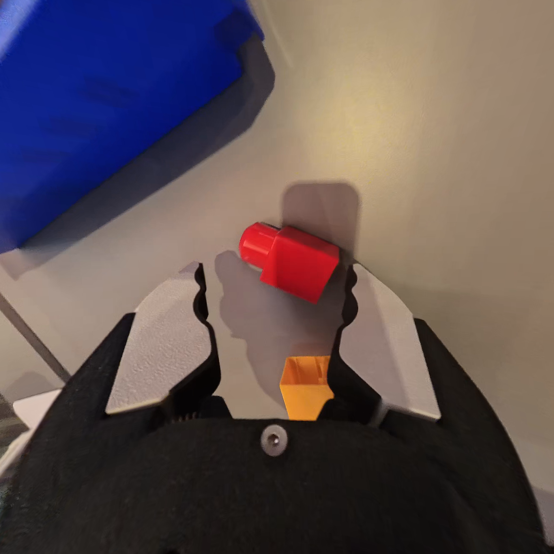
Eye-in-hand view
Q1. So how far away from us is the grey table located at (419, 150) in this picture? Report lengths in inches. Number only.
A1. 4.9

Q2. So how far away from us is the red one-stud block located at (292, 263) in this picture? Report lengths in inches. Number only.
A2. 5.2

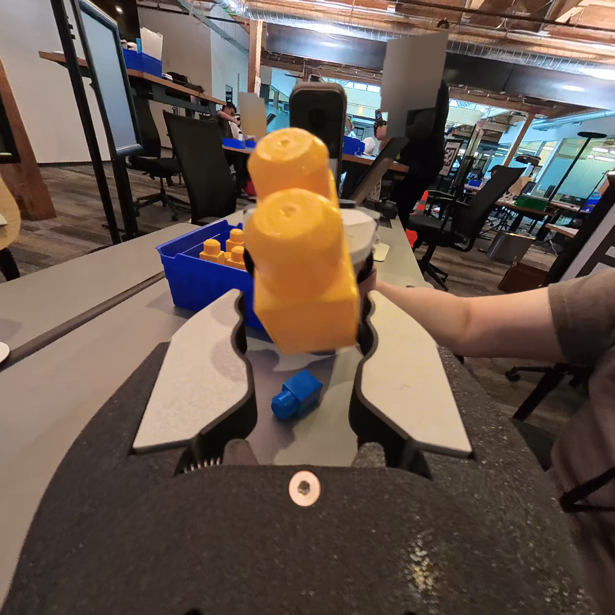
Q3. So how far away from us is the grey table located at (83, 332) in this picture? Report lengths in inches. Number only.
A3. 13.6

Q4. So how far away from us is the orange two-stud block located at (306, 286) in this picture? Report lengths in inches. Number only.
A4. 2.9

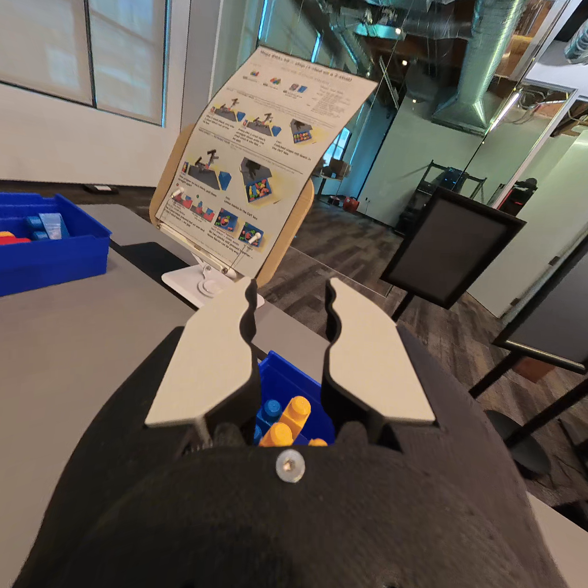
Q5. So how far away from us is pixel (417, 409) in this picture? Report lengths in inches. Number only.
A5. 2.6

Q6. So how far away from us is the blue block located at (270, 410) in this picture? Report lengths in inches. Number only.
A6. 13.7

